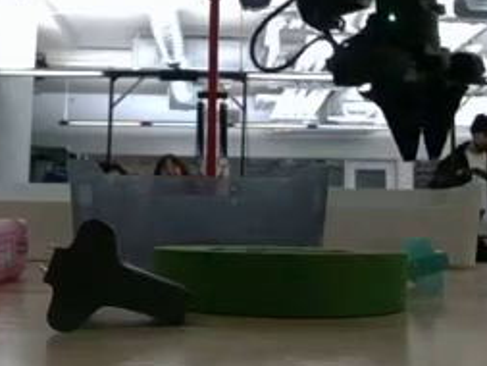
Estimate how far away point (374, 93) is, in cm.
57.6
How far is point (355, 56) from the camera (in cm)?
54.8
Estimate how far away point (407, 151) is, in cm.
59.0
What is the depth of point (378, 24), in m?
0.609
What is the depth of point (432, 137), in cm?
62.4
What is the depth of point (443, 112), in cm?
61.7
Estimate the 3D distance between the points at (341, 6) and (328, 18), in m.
0.024
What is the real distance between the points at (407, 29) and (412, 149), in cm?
11.1
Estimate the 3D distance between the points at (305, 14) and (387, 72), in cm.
15.9
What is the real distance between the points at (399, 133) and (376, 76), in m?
0.080
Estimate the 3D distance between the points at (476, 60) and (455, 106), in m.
0.063
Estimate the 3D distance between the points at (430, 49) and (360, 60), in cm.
8.0
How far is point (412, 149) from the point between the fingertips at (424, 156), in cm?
2.9
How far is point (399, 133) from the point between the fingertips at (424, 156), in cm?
4.1
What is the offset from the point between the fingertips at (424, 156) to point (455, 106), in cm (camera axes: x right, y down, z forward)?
3.2, -4.9, 0.7
